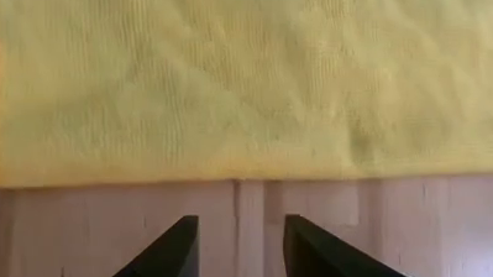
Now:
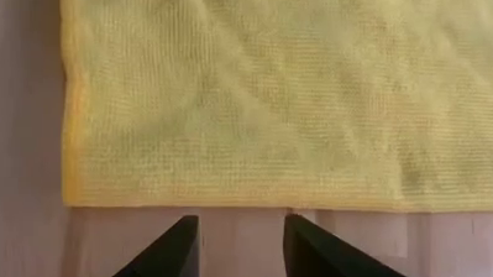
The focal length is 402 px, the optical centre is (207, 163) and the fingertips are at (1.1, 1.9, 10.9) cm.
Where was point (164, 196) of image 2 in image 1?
[95, 173]
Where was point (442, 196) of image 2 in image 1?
[392, 161]
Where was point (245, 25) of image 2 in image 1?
out of view
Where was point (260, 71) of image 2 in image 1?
[198, 38]
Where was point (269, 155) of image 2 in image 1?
[210, 126]
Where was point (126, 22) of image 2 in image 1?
out of view
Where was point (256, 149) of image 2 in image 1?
[195, 120]
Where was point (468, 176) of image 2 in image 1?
[417, 139]
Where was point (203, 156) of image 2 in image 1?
[137, 130]
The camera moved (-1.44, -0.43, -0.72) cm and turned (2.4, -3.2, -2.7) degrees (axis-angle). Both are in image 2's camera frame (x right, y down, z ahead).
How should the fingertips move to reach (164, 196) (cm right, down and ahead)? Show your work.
In image 1: (95, 173)
Lens distortion: small
Corrected for the turn = (95, 173) rotated by (-2.4, 3.2, 2.7) degrees = (118, 185)
Shift in x = 118 − 164 = -46 px
Pixels from centre = 118 − 207 = -89 px
Depth = (focal length × move right − pixels from centre × move ahead) ÷ shift = (402 × (-1.44) − (-89) × (-0.72)) ÷ (-46) = (-578.88 − 64.08) ÷ (-46) = -642.96 ÷ (-46) = 14.0 cm
Right of the camera = (x − centre x) × depth ÷ focal length = (164 − 207) × 14.0 ÷ 402 = -1.5 cm
Down from the camera = (y − centre y) × depth ÷ focal length = (196 − 163) × 14.0 ÷ 402 = 1.1 cm
From the fingertips = (right, down, depth) − fingertips = (-1.5, 1.1, 14.0) − (1.1, 1.9, 10.9) = (-2.6, -0.8, 3.1) cm
Between the fingers? no
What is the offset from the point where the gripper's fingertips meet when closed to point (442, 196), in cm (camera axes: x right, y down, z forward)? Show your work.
In image 1: (392, 161)
Lens distortion: small, but the point shifts too little to triangulate reliably
Depth by eye ≈ 17.7 cm
Right of the camera ≈ 10.5 cm
Down from the camera ≈ 1.5 cm
From the fingertips = (right, down, depth) − fingertips = (10.5, 1.5, 17.7) − (1.1, 1.9, 10.9) = (9.4, -0.4, 6.8) cm
Between the fingers? no
